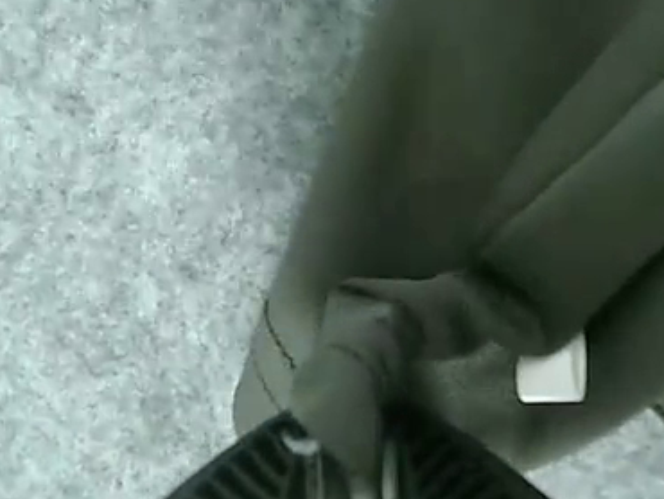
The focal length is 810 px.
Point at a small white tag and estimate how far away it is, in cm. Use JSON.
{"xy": [553, 374], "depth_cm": 13.6}
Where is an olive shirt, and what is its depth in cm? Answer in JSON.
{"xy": [623, 167], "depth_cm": 12.8}
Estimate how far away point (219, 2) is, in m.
0.147
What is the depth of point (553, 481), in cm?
16.3
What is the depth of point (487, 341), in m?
0.136
